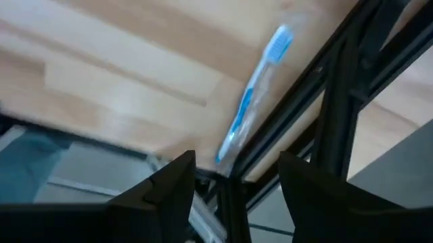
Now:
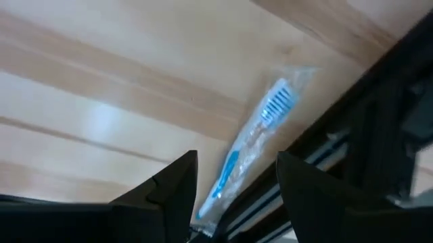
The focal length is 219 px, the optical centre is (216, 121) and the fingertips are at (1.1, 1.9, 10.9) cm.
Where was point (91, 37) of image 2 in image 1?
out of view
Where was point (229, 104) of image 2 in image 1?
[246, 48]
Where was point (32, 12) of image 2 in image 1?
out of view
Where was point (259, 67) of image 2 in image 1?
[267, 15]
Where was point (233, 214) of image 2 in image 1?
[245, 154]
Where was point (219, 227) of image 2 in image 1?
[234, 170]
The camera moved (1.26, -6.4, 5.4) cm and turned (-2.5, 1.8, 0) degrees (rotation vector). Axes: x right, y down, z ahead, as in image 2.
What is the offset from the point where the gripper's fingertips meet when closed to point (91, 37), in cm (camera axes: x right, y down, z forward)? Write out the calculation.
In image 1: out of view, so can't triangulate
Depth ≈ 10.7 cm
Right of the camera = (x − centre x) × depth / focal length = (91 − 216) × 10.7 / 219 = -6.1 cm
Down from the camera = (y − centre y) × depth / focal length = (37 − 121) × 10.7 / 219 = -4.1 cm
From the fingertips = (right, down, depth) − fingertips = (-6.1, -4.1, 10.7) − (1.1, 1.9, 10.9) = (-7.2, -6.0, -0.2) cm
If I closed now, would that point be between the fingertips? no
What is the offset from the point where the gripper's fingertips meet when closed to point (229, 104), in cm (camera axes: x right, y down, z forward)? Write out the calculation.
In image 1: (246, 48)
Lens distortion: small
Corrected for the turn = (246, 48) rotated by (2.5, -1.8, 0) degrees = (239, 38)
Disparity in y = 38 − 104 = -66 px
Pixels from centre = 38 − 121 = -83 px
Depth = (focal length × move down − pixels from centre × move ahead) / disparity = (219 × (-6.4) − (-83) × 5.4) / (-66) = (-1401.6 − (-448.2)) / (-66) = -953.4 / (-66) = 14.4 cm
Right of the camera = (x − centre x) × depth / focal length = (229 − 216) × 14.4 / 219 = 0.9 cm
Down from the camera = (y − centre y) × depth / focal length = (104 − 121) × 14.4 / 219 = -1.1 cm
From the fingertips = (right, down, depth) − fingertips = (0.9, -1.1, 14.4) − (1.1, 1.9, 10.9) = (-0.2, -3.0, 3.5) cm
If I closed now, would that point be between the fingertips? no
